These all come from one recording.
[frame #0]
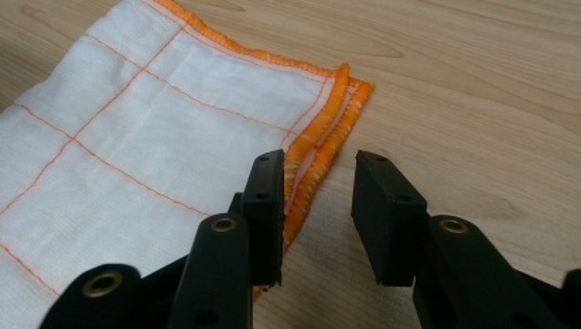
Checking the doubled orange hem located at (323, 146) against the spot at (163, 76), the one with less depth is the doubled orange hem located at (323, 146).
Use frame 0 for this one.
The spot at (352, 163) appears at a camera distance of 13.2 cm.
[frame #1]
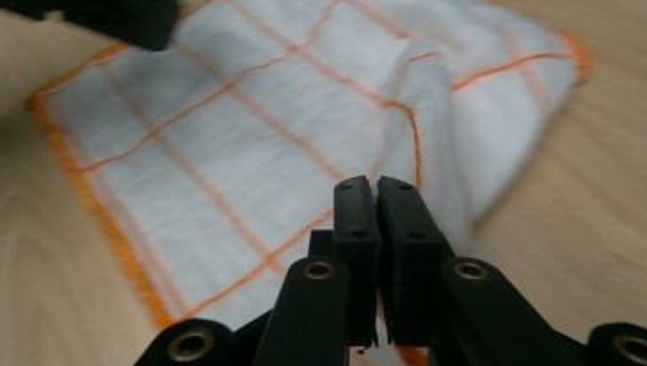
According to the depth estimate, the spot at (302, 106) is 19.6 cm from the camera.
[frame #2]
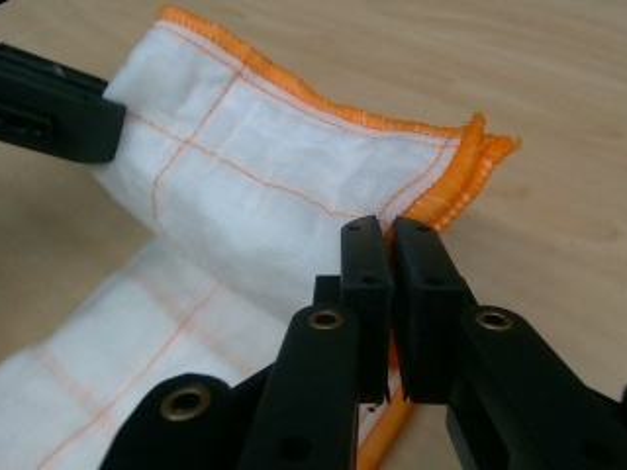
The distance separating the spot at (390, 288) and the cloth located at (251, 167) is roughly 6.6 cm.
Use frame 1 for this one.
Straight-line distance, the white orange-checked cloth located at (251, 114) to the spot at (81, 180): 8.8 cm.
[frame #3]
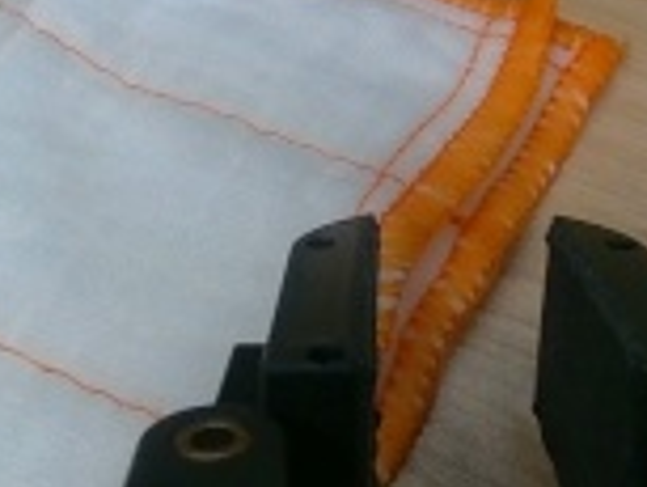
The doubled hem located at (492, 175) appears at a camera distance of 14.1 cm.
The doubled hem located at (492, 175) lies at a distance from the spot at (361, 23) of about 3.9 cm.
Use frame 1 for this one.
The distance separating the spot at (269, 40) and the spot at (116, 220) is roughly 13.3 cm.
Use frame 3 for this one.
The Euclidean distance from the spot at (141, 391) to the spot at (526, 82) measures 7.6 cm.
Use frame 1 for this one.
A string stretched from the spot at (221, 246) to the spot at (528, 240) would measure 11.7 cm.
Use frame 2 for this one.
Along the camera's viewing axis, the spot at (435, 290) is 7.2 cm out.
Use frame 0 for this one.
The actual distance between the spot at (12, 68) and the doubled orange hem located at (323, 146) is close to 18.5 cm.
